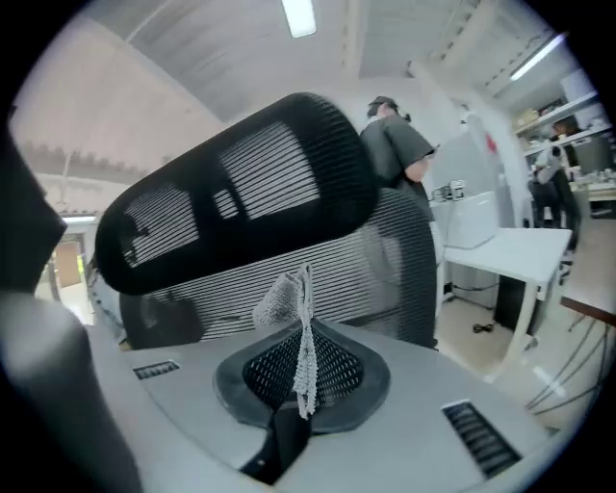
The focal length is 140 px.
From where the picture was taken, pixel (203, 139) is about 187.4 centimeters away.
